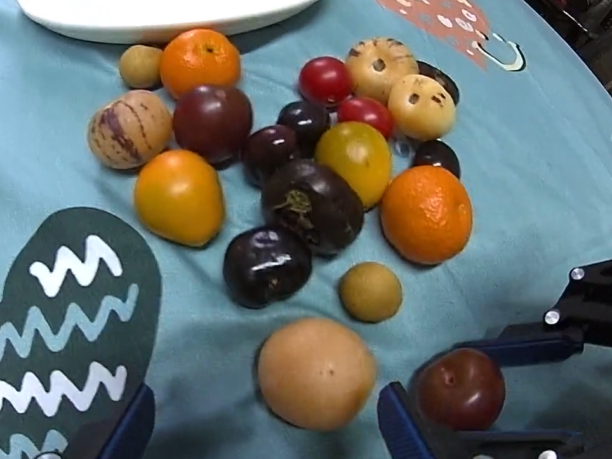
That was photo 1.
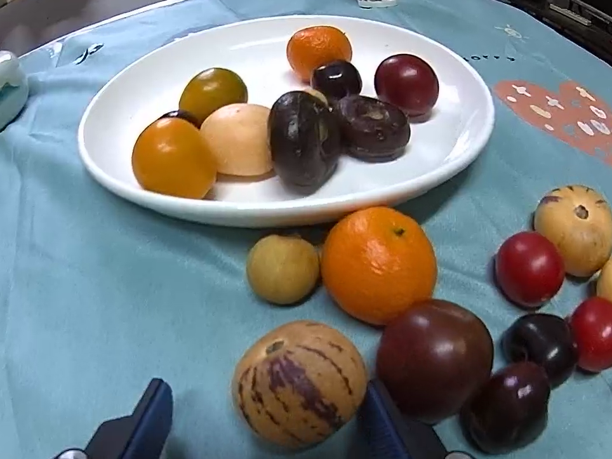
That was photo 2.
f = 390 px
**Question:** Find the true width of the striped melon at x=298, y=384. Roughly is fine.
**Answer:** Approximately 4 cm.

